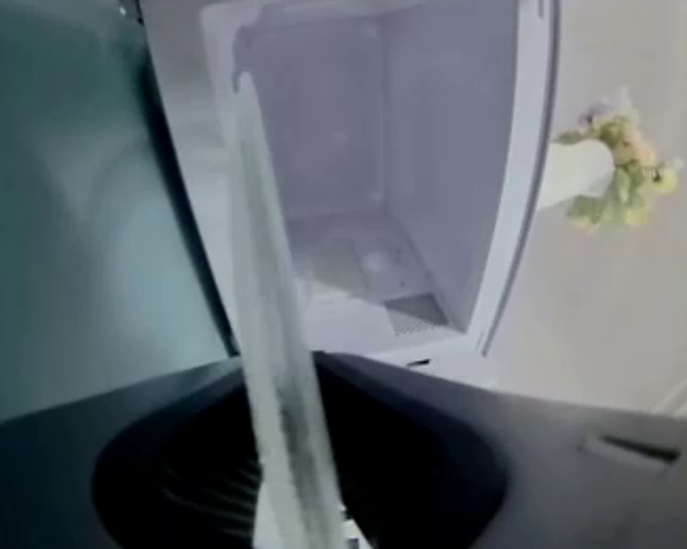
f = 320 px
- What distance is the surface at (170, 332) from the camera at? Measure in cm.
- 16.5 centimetres
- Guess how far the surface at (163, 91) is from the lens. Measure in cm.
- 12.4 centimetres
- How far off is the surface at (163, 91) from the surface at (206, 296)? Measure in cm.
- 15.4 centimetres
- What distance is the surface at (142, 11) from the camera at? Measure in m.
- 0.095 metres
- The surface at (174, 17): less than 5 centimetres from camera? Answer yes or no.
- no
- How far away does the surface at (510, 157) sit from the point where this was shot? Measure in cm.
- 19.2 centimetres
